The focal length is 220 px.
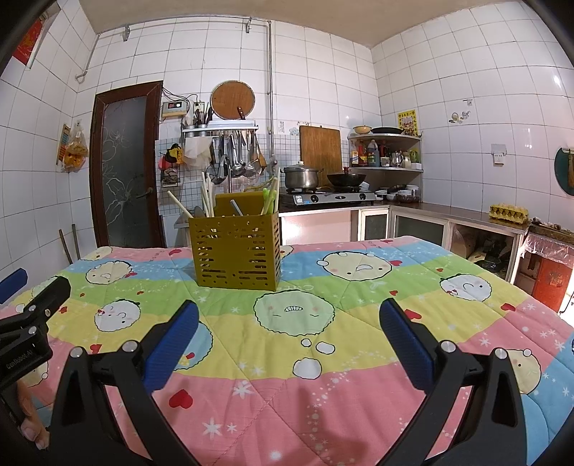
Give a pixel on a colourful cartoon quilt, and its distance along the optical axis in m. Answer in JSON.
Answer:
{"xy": [305, 341], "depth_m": 0.238}

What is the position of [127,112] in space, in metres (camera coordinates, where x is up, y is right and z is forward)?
(1.000, -1.308, 1.232)

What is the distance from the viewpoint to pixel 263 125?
66.30 inches

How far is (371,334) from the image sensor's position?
234mm

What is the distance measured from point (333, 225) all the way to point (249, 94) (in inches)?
50.65

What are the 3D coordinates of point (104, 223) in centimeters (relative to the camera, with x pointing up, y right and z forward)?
(9.7, -150.3, 134.6)

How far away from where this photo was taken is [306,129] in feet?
6.006

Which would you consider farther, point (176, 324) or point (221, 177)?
point (221, 177)

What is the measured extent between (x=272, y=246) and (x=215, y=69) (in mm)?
1877

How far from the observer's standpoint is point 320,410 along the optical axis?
0.141 meters

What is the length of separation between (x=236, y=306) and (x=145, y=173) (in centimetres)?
162.2

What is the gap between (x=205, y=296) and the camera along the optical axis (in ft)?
1.127

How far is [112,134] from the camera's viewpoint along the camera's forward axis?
1228 millimetres

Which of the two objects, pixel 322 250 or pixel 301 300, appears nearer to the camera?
pixel 301 300

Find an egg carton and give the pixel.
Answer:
(509,212)

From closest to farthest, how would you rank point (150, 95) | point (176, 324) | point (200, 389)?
point (176, 324), point (200, 389), point (150, 95)

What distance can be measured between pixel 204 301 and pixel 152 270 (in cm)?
21.0

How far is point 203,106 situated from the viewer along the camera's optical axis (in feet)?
4.695

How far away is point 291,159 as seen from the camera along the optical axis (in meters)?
1.834
